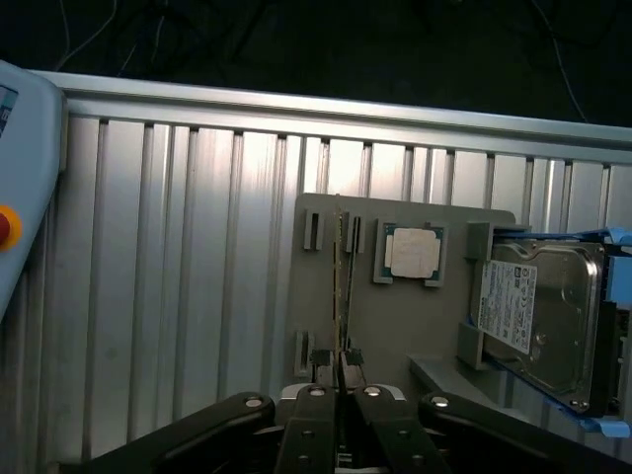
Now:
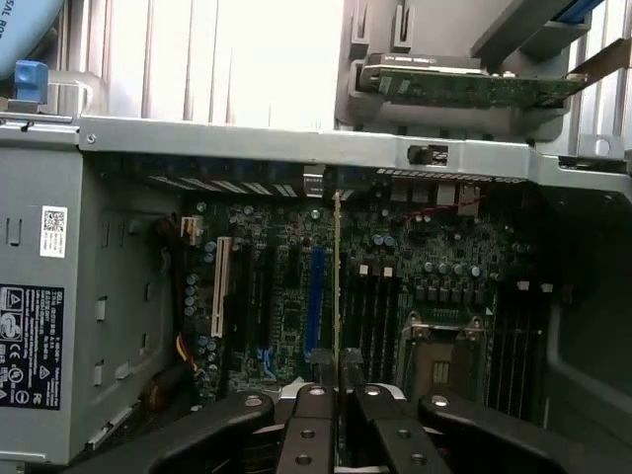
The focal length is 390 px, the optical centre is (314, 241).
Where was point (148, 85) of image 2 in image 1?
[88, 395]
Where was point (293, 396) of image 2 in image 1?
on the gripper
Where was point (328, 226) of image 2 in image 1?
out of view
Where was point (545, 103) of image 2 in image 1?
hidden
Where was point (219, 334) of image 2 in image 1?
out of view
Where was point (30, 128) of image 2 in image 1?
out of view
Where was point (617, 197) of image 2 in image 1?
out of view
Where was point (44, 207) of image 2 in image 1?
out of view
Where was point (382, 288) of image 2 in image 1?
out of view
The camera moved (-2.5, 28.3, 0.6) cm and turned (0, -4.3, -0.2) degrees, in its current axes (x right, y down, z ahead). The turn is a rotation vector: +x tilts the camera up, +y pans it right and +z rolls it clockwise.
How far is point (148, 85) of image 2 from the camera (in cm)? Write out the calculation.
In image 1: (88, 395)
Lens distortion: small
Without the rotation = (88, 395) rotated by (0, 4.3, 0.2) degrees = (125, 388)
Disparity in y = 388 − 85 = 303 px
Pixels from centre = 388 − 241 = 147 px
Depth = (focal length × move down − pixels from centre × move ahead) ÷ disparity = (390 × 28.3 − 147 × 0.6) ÷ 303 = (11037 − 88.2) ÷ 303 = 10948.8 ÷ 303 = 36.1 cm
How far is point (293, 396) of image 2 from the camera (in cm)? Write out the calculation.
In image 1: it moves with the camera, so can't triangulate
Depth by eye ≈ 10.9 cm
